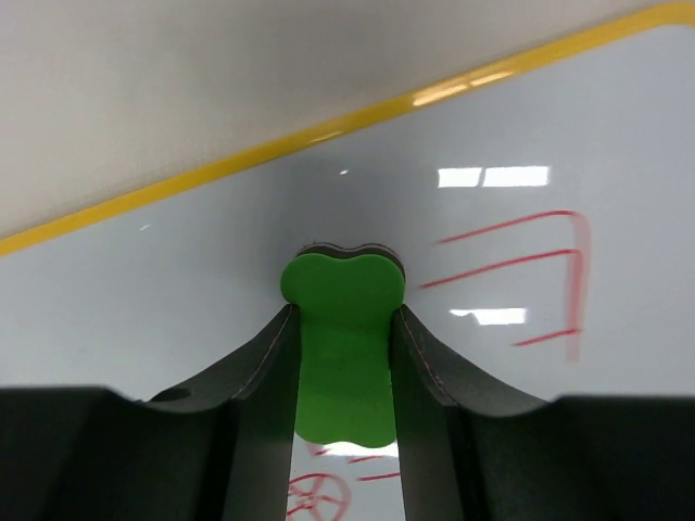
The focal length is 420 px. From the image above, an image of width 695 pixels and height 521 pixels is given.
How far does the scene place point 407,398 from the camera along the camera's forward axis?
10.1 cm

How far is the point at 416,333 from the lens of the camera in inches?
4.47

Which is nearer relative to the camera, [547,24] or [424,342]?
[424,342]

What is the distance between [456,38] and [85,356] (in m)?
0.190

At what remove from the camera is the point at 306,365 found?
0.150 m

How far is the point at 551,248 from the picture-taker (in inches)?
6.03

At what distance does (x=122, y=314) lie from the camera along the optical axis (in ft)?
0.563

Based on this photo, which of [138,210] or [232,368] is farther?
[138,210]

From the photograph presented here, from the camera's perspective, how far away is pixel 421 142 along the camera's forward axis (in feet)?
0.476

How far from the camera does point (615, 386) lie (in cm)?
16.8

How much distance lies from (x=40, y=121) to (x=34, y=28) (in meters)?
0.030

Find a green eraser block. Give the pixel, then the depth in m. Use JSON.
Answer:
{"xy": [342, 347], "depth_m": 0.148}

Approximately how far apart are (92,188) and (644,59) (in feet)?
0.638

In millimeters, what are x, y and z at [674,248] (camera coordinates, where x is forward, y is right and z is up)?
(150, 117, 7)

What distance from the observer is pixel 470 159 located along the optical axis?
146 millimetres

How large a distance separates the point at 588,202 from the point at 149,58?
15.9 centimetres

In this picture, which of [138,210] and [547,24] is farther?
[138,210]

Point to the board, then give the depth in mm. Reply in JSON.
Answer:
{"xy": [194, 282], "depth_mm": 166}

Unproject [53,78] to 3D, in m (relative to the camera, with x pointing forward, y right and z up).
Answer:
(0.147, -0.103, 0.066)

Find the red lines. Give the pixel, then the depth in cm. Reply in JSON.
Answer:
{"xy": [521, 261], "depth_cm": 15.5}
